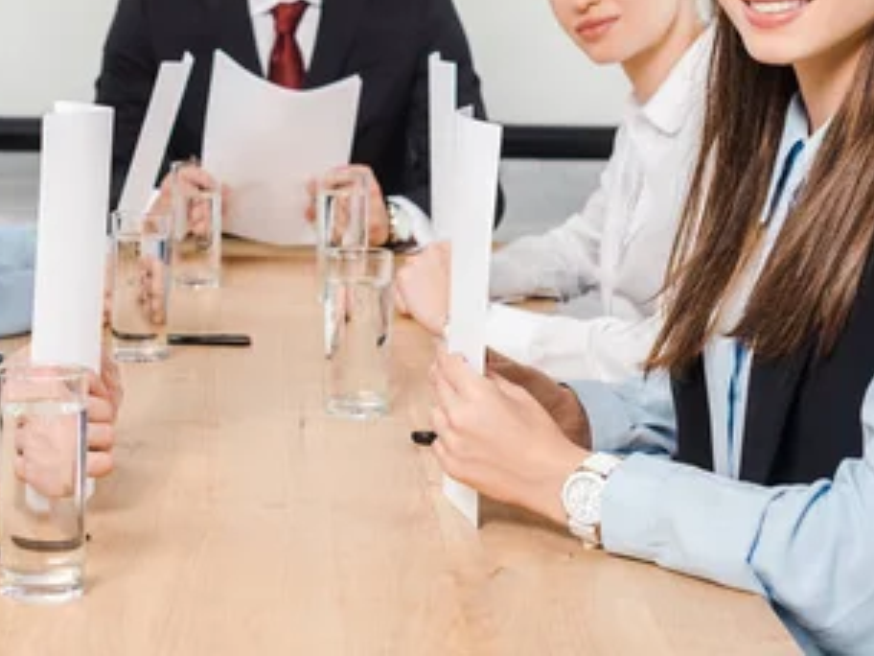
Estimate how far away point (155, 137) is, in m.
2.418
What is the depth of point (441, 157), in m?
2.420
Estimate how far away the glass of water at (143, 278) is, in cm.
224.8
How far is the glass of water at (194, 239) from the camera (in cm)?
271.5
